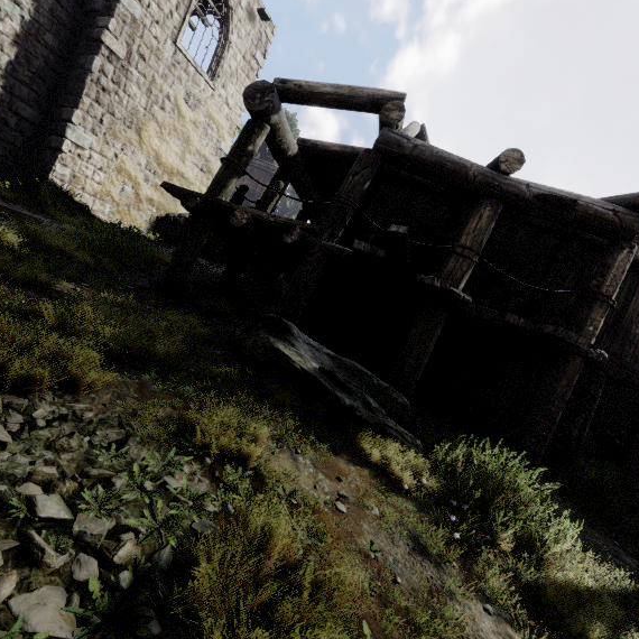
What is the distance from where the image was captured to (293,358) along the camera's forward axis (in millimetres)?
4765

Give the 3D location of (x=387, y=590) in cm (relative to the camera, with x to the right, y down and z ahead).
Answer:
(47, 188, 250)

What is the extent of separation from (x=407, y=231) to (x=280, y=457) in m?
3.64

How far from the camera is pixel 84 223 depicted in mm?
9388

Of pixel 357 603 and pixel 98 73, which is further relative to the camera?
pixel 98 73

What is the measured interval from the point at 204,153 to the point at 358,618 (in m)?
15.9

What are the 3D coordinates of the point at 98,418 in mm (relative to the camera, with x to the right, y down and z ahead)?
(-1675, 752, 2757)

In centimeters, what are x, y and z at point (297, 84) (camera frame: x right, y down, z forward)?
(-40, -440, 670)

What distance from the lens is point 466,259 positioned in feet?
19.7

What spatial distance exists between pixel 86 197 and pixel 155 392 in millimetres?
10544

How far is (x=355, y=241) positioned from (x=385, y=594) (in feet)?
13.8

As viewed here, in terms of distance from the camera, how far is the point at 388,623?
7.12ft

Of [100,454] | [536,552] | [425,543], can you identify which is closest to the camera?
[100,454]

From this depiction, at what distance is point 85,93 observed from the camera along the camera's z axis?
33.7 feet

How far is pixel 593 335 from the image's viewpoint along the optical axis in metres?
5.73

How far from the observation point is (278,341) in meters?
5.01

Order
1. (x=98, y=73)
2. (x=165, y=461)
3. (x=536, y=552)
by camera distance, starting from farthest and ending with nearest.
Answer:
(x=98, y=73) > (x=536, y=552) > (x=165, y=461)

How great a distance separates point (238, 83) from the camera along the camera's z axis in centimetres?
1497

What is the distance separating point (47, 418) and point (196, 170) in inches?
554

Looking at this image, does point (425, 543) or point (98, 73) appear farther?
point (98, 73)

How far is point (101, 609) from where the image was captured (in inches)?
63.0

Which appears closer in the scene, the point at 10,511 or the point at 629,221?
the point at 10,511

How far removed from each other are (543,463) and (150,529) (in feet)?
27.8
